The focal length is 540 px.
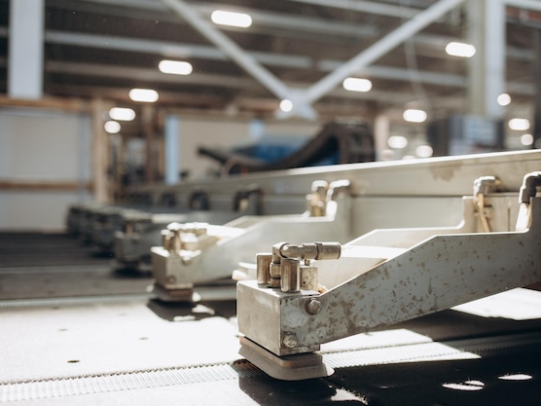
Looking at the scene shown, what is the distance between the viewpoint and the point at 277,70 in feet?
30.3

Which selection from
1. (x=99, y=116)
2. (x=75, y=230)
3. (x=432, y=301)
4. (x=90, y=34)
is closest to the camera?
(x=432, y=301)

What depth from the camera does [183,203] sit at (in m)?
4.61

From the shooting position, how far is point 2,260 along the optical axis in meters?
3.52

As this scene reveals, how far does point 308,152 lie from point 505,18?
330 cm

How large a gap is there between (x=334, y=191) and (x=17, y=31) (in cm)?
367

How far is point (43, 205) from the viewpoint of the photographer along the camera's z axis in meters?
8.64

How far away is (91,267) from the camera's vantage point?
3.15 meters

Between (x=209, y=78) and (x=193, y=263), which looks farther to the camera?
(x=209, y=78)

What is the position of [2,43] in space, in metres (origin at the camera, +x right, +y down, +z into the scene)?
(-3.70, -2.20, 7.42)

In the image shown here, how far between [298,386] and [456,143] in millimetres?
4351

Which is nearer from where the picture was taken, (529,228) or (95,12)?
(529,228)

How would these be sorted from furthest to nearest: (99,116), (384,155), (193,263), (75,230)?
1. (99,116)
2. (75,230)
3. (384,155)
4. (193,263)

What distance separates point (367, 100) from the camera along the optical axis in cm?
1183

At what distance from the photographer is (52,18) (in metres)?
4.81

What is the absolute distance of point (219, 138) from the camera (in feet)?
35.2

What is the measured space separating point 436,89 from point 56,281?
10.2 m

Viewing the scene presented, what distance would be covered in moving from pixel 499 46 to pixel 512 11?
490 millimetres

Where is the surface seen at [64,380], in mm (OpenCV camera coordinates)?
(-423, 364, 1106)

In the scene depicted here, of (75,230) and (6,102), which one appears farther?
(6,102)

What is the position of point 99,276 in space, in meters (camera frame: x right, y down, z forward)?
(-0.88, 0.37, 2.76)

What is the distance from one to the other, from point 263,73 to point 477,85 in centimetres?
223

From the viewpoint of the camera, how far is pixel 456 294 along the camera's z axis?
1113 mm
